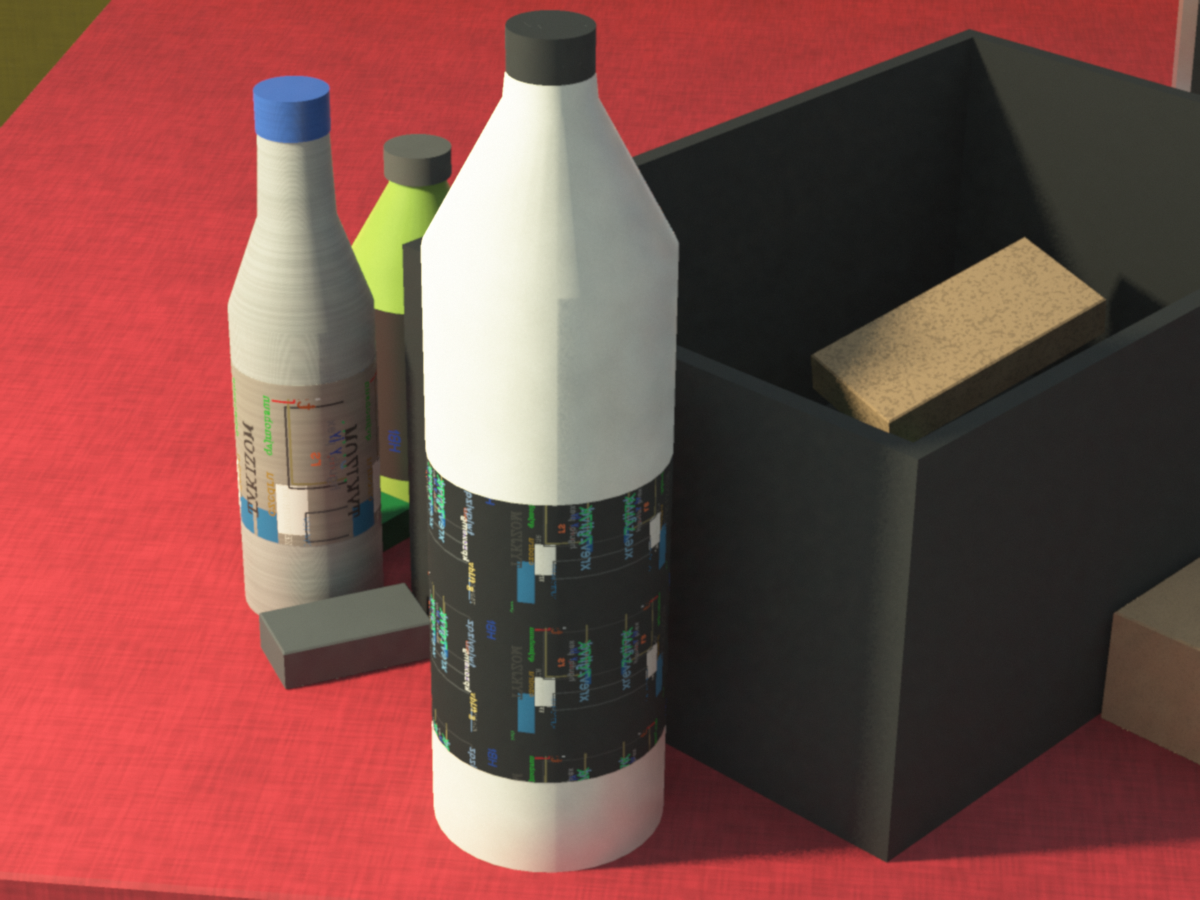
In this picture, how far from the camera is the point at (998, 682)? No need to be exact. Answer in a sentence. It's roughly 99 cm from the lens.
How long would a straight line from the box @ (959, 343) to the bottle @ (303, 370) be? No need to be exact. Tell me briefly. About 31 cm apart.
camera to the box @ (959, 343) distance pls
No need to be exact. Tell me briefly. Depth: 119 cm.
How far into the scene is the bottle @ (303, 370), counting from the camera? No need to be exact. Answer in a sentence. I'd say 105 cm.
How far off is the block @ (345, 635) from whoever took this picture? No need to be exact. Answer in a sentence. I'd say 107 cm.
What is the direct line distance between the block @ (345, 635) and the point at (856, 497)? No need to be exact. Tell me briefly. 26 cm or so.
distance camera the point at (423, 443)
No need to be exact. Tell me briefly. Roughly 108 cm.
